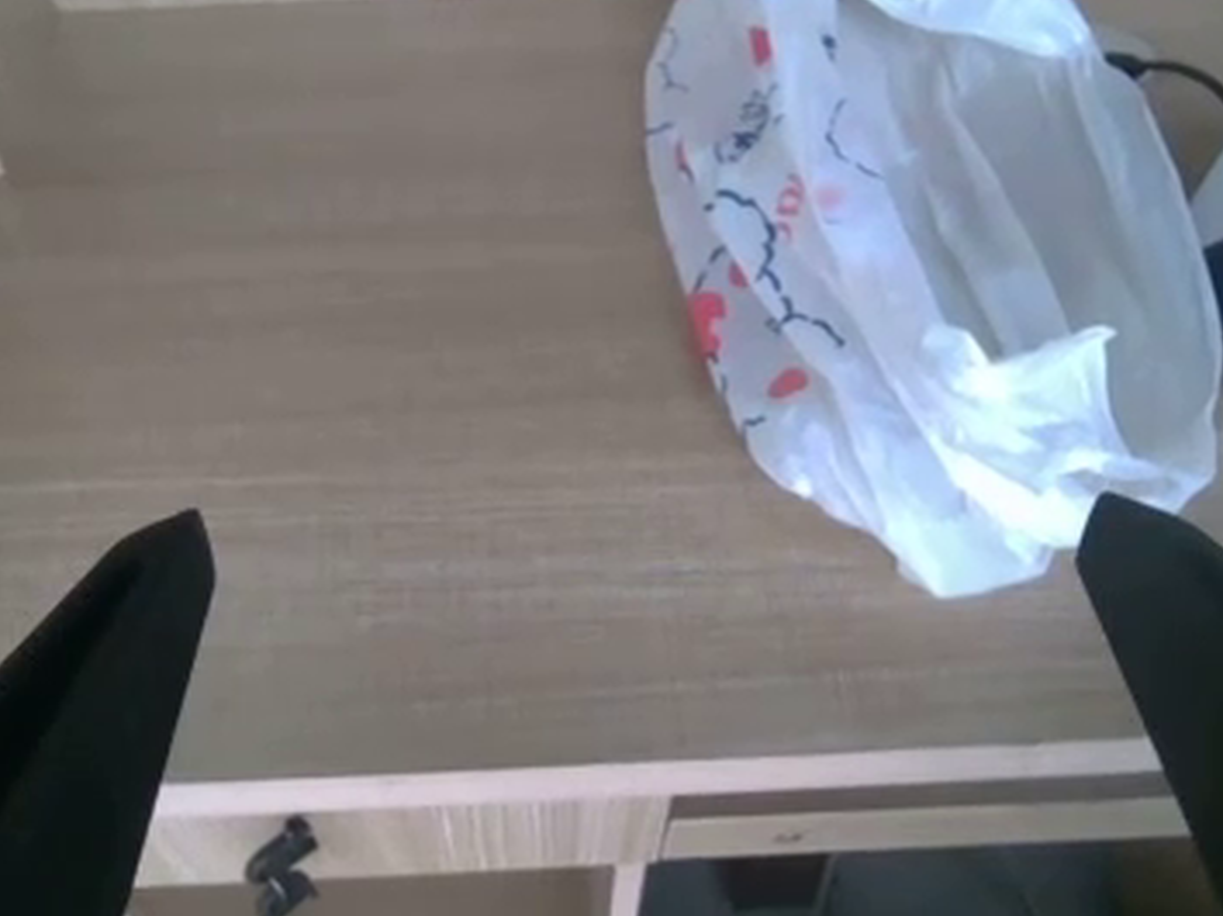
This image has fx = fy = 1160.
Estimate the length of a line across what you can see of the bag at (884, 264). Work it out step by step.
Actual span ≈ 21.1 cm
Edge pixels: (695, 327), (1174, 168)
Span in the image = √((1174 - 695)² + (327 - 168)²) = 505 px
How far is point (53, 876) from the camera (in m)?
0.089
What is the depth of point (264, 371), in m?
0.481
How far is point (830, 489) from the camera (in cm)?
41.2
